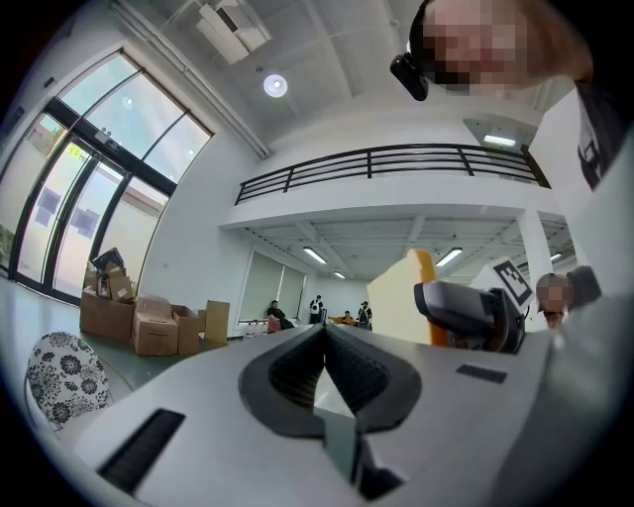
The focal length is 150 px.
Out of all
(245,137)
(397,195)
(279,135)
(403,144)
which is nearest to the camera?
(397,195)

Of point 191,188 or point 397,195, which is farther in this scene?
point 191,188

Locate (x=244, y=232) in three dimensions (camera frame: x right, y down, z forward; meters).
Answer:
(-1.981, -0.533, 3.700)

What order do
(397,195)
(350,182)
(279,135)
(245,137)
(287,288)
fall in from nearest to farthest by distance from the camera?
(397,195)
(350,182)
(245,137)
(279,135)
(287,288)

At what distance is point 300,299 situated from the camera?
649.1 cm

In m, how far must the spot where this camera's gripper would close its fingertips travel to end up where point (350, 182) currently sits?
2.180

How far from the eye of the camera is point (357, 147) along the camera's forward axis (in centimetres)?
258.6

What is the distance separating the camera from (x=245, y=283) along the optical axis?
12.024 ft

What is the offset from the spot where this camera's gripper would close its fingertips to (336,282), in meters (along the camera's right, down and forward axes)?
(0.848, 1.467, 7.231)

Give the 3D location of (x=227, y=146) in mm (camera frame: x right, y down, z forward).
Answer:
(-2356, -2736, 3010)

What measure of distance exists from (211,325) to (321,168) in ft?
12.984

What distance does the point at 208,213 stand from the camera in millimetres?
2789

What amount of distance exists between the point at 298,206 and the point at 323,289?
19.309 ft

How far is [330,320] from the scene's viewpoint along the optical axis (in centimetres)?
647.2

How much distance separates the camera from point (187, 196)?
235.9 cm

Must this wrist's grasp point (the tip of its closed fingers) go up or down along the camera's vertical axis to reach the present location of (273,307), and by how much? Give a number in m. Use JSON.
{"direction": "down", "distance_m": 1.820}

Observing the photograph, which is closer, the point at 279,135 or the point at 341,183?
the point at 341,183

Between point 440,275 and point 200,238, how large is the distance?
7.954m

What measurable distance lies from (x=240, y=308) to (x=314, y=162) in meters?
3.834

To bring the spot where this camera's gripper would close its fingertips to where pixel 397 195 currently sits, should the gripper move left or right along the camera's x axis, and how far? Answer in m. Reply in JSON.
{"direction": "right", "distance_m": 0.953}

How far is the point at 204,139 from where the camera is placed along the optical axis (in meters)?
2.603

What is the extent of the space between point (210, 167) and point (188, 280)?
8.299 ft

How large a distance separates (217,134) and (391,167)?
160.62 inches

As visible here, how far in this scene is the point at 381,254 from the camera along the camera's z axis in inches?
156.12

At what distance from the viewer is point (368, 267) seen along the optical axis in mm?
5398

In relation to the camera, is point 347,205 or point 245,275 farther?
point 245,275

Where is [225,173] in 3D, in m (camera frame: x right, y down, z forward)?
(-2.295, -1.928, 3.071)
